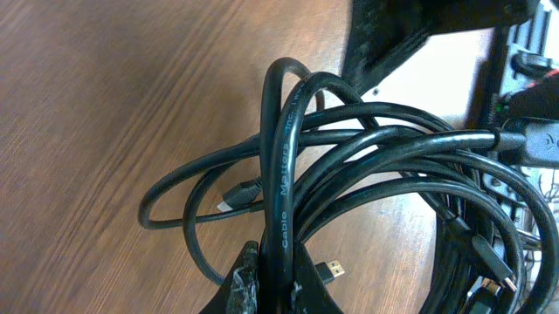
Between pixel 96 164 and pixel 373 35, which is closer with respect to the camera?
pixel 373 35

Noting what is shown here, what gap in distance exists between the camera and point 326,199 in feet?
0.35

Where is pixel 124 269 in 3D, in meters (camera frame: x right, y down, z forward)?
(-0.135, 0.097, 0.244)

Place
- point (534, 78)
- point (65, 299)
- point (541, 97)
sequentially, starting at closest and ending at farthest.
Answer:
point (65, 299), point (541, 97), point (534, 78)

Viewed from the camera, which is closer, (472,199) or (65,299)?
(472,199)

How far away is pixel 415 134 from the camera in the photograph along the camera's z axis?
106 millimetres

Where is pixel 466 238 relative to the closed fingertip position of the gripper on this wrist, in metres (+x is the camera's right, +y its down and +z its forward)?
(0.085, 0.003, 0.031)

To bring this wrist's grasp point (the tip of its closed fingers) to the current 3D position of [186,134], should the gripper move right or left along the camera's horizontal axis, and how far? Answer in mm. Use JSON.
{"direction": "left", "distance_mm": 91}

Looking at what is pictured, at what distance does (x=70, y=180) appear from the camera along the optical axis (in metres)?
0.25

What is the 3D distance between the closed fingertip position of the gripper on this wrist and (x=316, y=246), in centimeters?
19.9

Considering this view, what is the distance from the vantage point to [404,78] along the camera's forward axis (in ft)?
1.14

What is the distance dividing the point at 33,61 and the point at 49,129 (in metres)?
0.07

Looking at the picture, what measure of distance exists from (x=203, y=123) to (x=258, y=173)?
7.4 centimetres

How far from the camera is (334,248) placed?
28.6 centimetres

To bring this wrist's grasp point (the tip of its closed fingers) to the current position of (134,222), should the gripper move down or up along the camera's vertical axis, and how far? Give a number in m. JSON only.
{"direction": "down", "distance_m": 0.025}

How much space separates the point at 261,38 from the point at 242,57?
0.107 feet

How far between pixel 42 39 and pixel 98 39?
4.8 cm

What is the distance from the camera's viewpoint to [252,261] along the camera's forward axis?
0.08 metres

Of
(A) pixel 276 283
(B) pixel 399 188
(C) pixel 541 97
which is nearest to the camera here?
(A) pixel 276 283

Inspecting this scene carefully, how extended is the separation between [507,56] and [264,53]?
0.31 meters

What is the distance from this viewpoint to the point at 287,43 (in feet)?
1.06

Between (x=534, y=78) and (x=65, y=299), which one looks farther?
(x=534, y=78)

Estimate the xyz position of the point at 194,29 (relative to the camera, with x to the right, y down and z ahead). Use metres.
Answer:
(-0.092, -0.138, 0.303)

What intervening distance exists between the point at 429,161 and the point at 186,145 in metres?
0.22

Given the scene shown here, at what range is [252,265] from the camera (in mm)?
75

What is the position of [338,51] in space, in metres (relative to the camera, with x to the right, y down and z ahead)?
(0.069, -0.125, 0.334)

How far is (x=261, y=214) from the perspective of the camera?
277 millimetres
